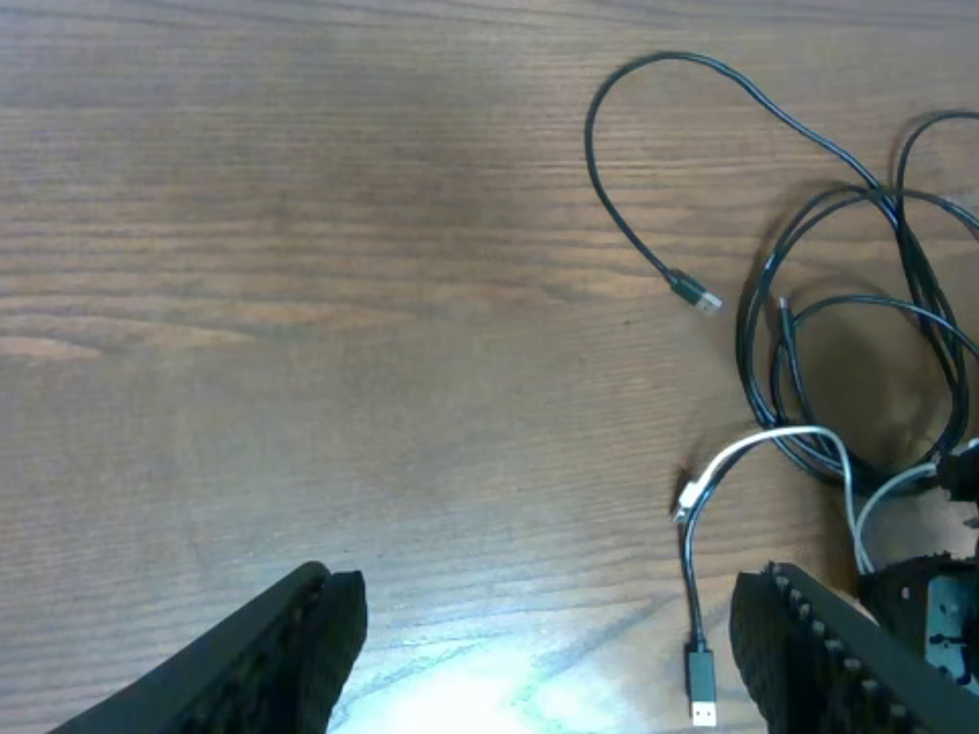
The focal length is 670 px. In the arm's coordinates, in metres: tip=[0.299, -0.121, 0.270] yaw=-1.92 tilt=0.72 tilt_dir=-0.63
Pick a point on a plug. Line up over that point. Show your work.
Plug: pixel (698, 655)
Going straight down, the gripper lands at: (424, 543)
Error right in the picture ≈ 0.155 m
Error up in the picture ≈ -0.062 m
Picture right, in the arm's axes = (cos(yaw), sin(yaw)) = (cos(-1.92), sin(-1.92)) = (-0.342, -0.940)
Picture up, in the arm's axes = (-sin(yaw), cos(yaw)) = (0.940, -0.342)
Move = error right × picture right + error up × picture up = 0.155 × (-0.342, -0.940) + (-0.062) × (0.940, -0.342) = (-0.111, -0.124) m
New position = tip + move = (0.299, -0.121) + (-0.111, -0.124) = (0.188, -0.245) m
Distance to move = √((-0.111)² + (-0.124)²) = 0.166 m
Lined up already (within 0.02 m)? 0.166 ≥ 0.02, so no
